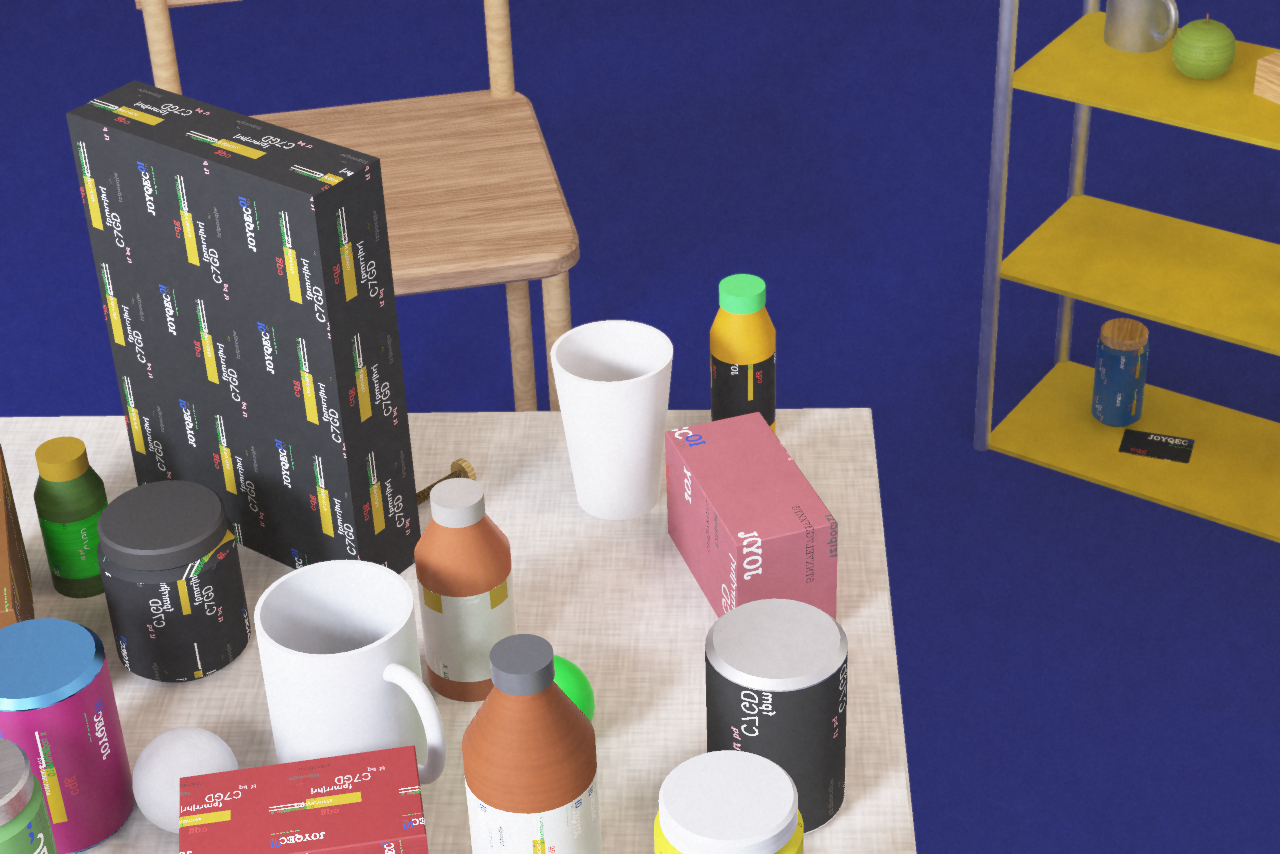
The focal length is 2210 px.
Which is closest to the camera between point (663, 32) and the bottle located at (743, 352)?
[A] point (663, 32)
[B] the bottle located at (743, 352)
[B]
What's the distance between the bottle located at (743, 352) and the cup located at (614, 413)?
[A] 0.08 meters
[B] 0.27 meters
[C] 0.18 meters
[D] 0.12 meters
[D]
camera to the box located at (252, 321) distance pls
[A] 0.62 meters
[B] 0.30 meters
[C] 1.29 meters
[C]
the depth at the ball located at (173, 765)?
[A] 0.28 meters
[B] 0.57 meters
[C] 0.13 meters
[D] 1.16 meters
[D]
